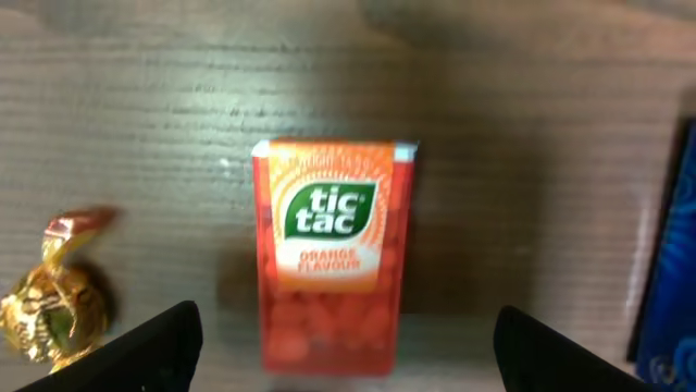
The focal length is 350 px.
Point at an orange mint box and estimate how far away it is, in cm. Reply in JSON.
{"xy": [332, 185], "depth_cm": 8.4}
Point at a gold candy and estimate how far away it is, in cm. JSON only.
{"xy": [54, 315], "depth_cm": 9.3}
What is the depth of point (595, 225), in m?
0.098
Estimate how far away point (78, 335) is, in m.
0.097
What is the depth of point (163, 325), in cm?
8.4
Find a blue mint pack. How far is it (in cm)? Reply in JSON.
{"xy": [666, 363], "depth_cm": 9.5}
